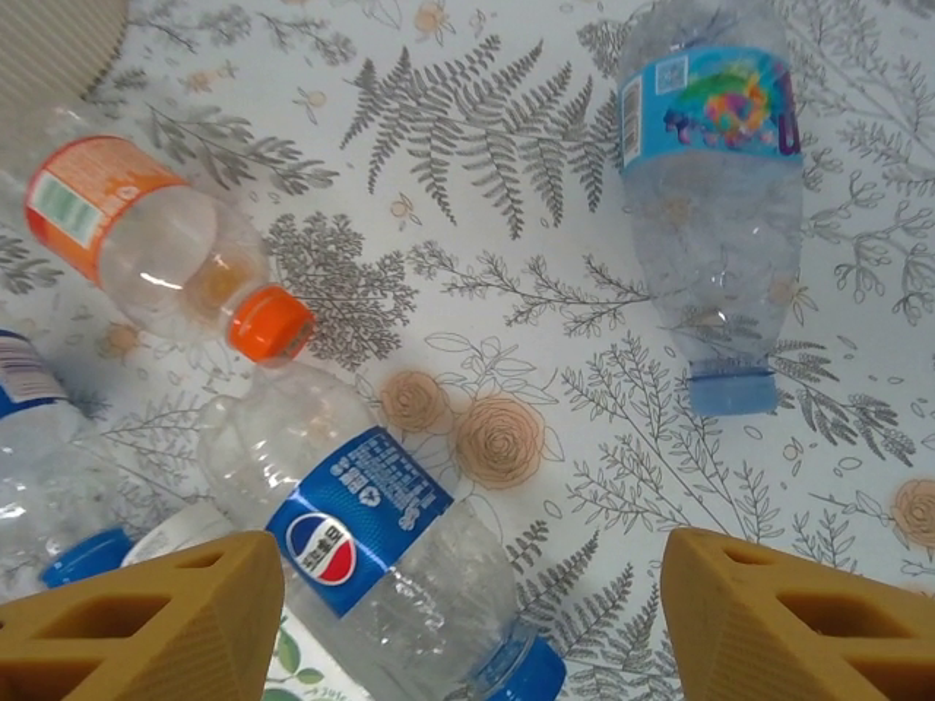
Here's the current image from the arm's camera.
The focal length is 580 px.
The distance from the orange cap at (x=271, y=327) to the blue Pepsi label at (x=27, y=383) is 10.4 centimeters.
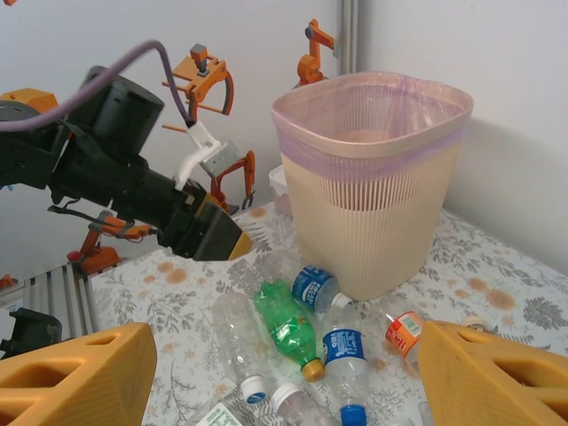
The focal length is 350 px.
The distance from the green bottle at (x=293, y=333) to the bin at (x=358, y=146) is 27.2 centimeters.
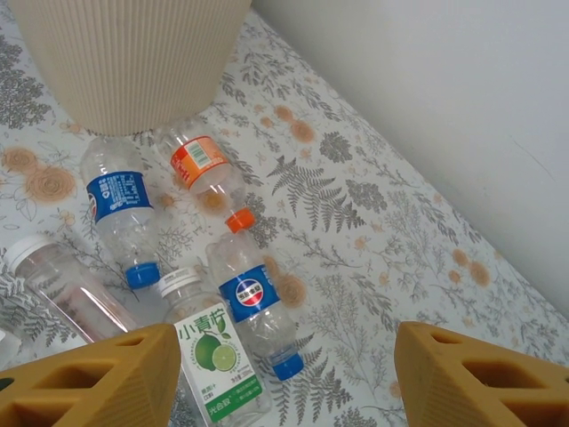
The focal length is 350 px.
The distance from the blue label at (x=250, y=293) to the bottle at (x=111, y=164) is 18.9 centimeters.
